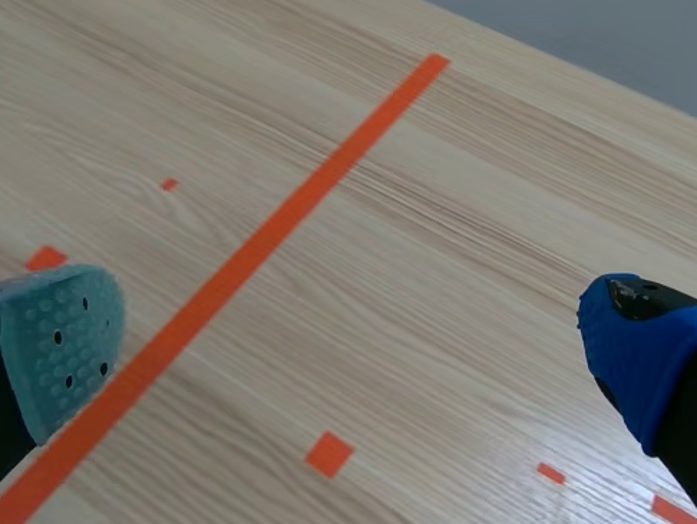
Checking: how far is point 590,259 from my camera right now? Point 590,259 sits about 0.366 meters away.
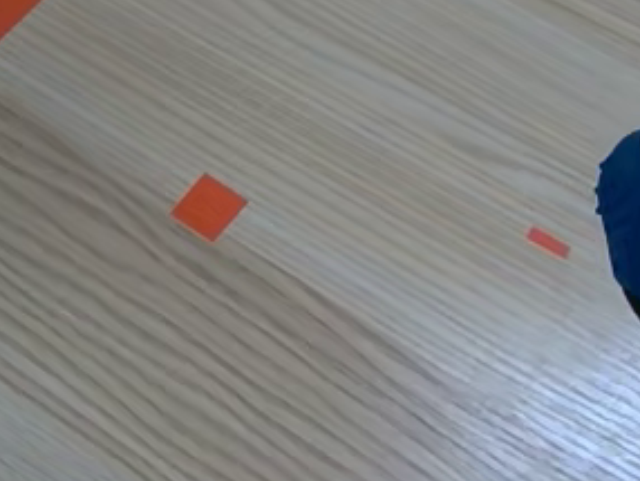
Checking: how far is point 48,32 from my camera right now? Point 48,32 sits about 0.326 meters away.
